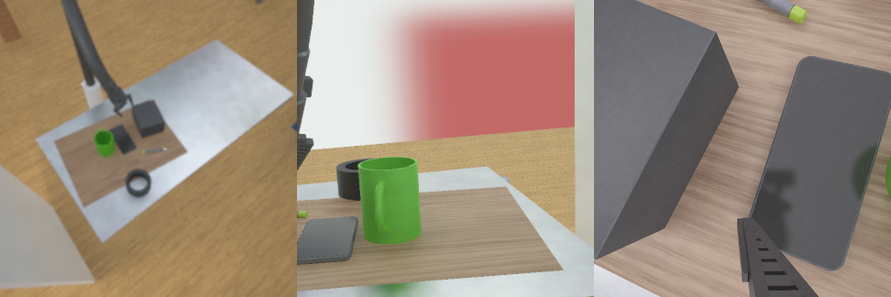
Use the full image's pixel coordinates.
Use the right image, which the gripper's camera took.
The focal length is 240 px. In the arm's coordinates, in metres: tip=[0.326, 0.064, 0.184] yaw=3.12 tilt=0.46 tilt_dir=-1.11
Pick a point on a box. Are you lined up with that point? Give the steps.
Box: pixel (620, 116)
Where the gripper would land: (720, 198)
Offset right in the picture ≈ -0.038 m
Offset up in the picture ≈ 0.051 m
Picture right, in the arm's axes = (cos(yaw), sin(yaw)) = (cos(3.12), sin(3.12)) = (-1.000, 0.022)
Picture up, in the arm's axes = (-sin(yaw), cos(yaw)) = (-0.022, -1.000)
Move = offset right · picture right + offset up · picture up = -0.038 · (-1.000, 0.022) + 0.051 · (-0.022, -1.000) = (0.037, -0.052) m
New position = tip + move = (0.326, 0.064) + (0.037, -0.052) = (0.363, 0.012) m
Distance to move = √(0.037² + (-0.052)²) = 0.064 m
Lined up (within 0.02 m)? 0.064 ≥ 0.02, so no
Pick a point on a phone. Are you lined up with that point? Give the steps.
Phone: pixel (823, 159)
Where the gripper would land: (720, 198)
Offset right in the picture ≈ 0.081 m
Offset up in the picture ≈ 0.032 m
Picture right, in the arm's axes = (cos(yaw), sin(yaw)) = (cos(3.12), sin(3.12)) = (-1.000, 0.022)
Picture up, in the arm's axes = (-sin(yaw), cos(yaw)) = (-0.022, -1.000)
Move = offset right · picture right + offset up · picture up = 0.081 · (-1.000, 0.022) + 0.032 · (-0.022, -1.000) = (-0.082, -0.030) m
New position = tip + move = (0.326, 0.064) + (-0.082, -0.030) = (0.244, 0.034) m
Distance to move = √((-0.082)² + (-0.030)²) = 0.087 m
Lined up (within 0.02 m)? 0.087 ≥ 0.02, so no
